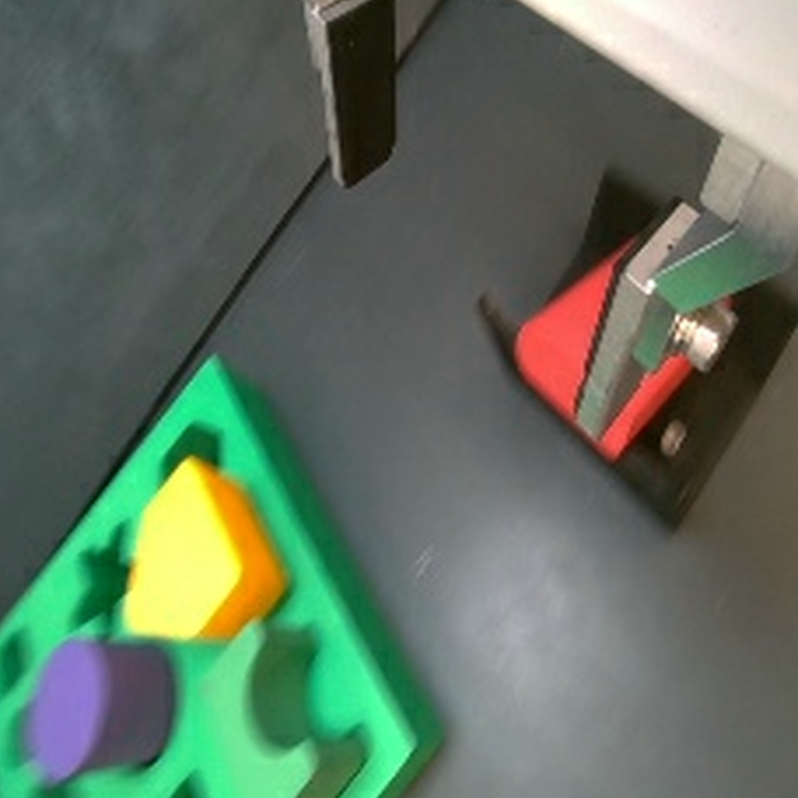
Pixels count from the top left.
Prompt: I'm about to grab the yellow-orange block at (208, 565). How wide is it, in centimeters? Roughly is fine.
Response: 7 centimeters

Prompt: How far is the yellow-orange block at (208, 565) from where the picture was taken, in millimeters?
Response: 263 millimeters

